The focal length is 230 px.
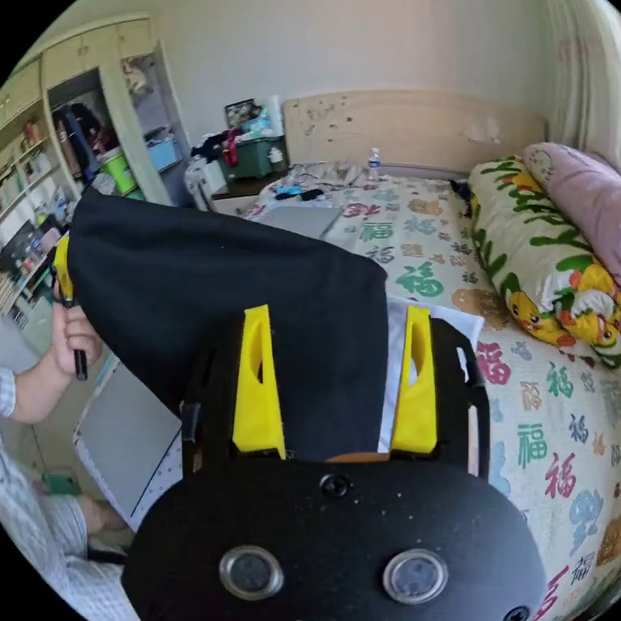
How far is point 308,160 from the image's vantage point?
5.226ft

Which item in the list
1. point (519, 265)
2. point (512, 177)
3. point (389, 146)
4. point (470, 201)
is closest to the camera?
point (519, 265)

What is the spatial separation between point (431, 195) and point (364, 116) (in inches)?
31.02

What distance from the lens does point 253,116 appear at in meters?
1.407

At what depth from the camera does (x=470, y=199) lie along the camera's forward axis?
0.938m

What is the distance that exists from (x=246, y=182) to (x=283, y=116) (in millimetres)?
611

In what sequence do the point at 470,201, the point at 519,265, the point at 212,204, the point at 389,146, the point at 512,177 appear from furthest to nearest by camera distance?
the point at 212,204 > the point at 389,146 > the point at 470,201 > the point at 512,177 > the point at 519,265

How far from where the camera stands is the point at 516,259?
44.7cm

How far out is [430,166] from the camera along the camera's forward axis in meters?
1.271

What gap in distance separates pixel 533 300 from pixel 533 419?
284 mm

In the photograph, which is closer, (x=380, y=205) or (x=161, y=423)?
(x=161, y=423)

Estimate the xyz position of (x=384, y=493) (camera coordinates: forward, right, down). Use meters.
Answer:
(0.041, 0.016, 0.043)

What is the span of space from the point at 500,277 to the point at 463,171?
3.992 feet

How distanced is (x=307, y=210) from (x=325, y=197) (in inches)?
6.99

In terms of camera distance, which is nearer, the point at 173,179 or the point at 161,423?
the point at 161,423

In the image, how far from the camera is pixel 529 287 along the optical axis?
390mm

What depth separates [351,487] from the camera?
44 millimetres

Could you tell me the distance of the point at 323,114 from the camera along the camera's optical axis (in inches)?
51.97

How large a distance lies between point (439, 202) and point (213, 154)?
175.3cm

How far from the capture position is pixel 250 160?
1541 millimetres

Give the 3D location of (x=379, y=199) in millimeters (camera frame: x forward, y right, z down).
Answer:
(1111, 358, -601)

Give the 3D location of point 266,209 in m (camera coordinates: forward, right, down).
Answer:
(1.290, -0.272, -0.600)

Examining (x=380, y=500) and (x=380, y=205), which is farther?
(x=380, y=205)
